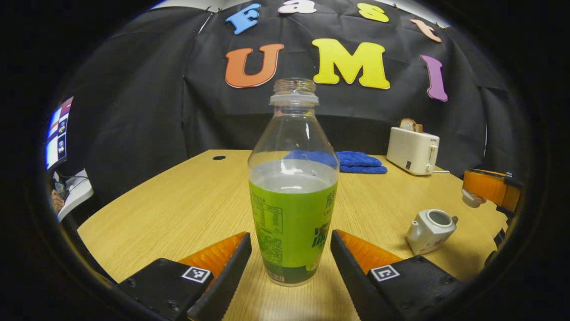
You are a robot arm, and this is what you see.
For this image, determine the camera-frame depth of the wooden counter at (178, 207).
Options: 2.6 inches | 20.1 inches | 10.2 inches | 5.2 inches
10.2 inches
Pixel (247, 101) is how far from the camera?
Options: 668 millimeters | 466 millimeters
668 millimeters
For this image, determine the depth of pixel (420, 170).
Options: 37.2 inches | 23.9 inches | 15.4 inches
15.4 inches
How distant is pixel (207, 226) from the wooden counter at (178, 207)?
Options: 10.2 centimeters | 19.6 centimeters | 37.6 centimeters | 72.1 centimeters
10.2 centimeters
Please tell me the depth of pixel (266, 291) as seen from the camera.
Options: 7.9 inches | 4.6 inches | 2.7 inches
4.6 inches
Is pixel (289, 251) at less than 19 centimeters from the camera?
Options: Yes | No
Yes
